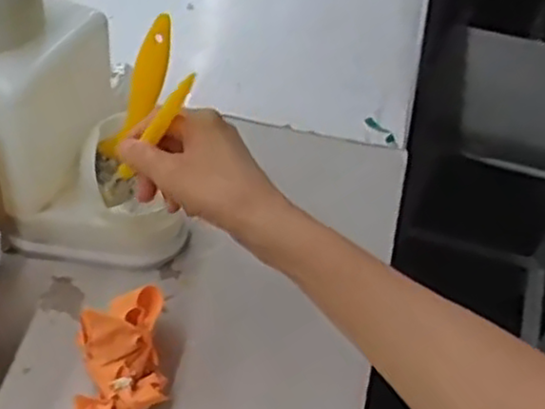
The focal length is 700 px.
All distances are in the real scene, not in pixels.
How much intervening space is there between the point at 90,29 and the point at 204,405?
0.293m

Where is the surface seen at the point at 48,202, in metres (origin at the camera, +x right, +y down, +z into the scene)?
(-0.176, -0.003, 0.535)

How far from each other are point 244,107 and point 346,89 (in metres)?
0.107

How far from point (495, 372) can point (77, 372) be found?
261mm

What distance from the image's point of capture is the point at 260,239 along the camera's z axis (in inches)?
17.09

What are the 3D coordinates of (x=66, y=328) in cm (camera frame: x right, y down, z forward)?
(-15.3, 9.3, 50.5)

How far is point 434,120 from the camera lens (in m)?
1.246

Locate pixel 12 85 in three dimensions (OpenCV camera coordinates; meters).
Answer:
(-0.177, -0.083, 0.463)

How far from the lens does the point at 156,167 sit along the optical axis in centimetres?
45.2

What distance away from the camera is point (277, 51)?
33.46 inches

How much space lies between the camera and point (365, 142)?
2.411 feet

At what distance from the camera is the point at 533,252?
1570 mm

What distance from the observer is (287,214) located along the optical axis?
0.434 metres

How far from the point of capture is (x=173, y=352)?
50.6cm

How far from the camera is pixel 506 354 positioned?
38.7cm

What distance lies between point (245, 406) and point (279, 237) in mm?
129
